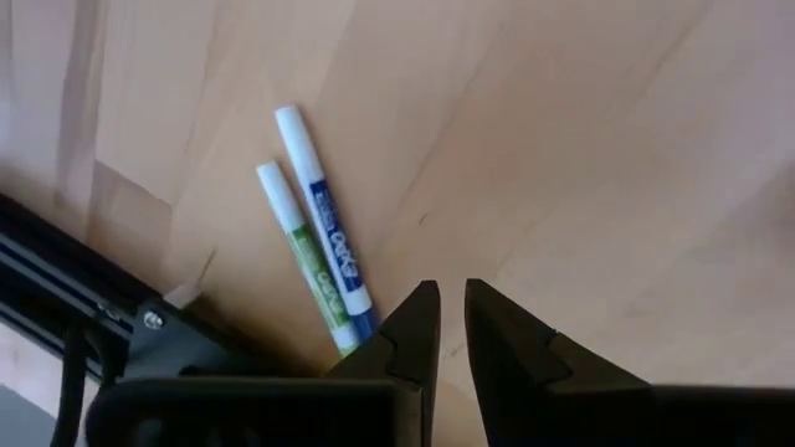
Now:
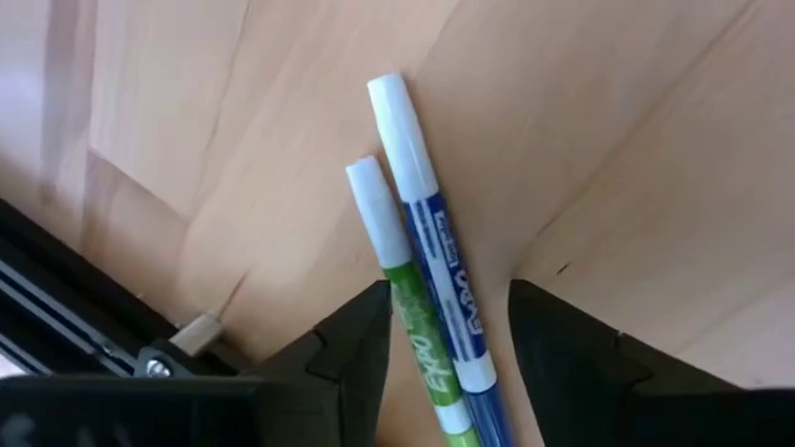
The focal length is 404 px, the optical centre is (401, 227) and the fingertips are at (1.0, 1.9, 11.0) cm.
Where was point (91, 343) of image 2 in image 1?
[95, 308]
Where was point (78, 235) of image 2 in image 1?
[85, 230]
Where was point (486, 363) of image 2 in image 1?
[363, 294]
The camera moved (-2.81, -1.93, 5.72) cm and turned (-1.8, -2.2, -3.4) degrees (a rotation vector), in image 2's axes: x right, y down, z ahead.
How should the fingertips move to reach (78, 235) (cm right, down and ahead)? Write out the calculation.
Same point in image 1: (85, 230)
Lens distortion: small
Without the rotation = (85, 230) rotated by (1.8, 2.2, 3.4) degrees = (110, 200)
Disparity in y = 200 - 235 = -35 px
Pixels from centre = 200 - 227 = -27 px
Depth = (focal length * move down - pixels from centre * move ahead) / disparity = (404 * (-1.93) - (-27) * 5.72) / (-35) = (-779.72 - (-154.44)) / (-35) = -625.28 / (-35) = 17.9 cm
Right of the camera ~ -14.5 cm
Down from the camera ~ 0.4 cm
Offset = (right, down, depth) - fingertips = (-14.5, 0.4, 17.9) - (1.0, 1.9, 11.0) = (-15.5, -1.5, 6.9) cm
Would the fingertips close on that exact spot? no
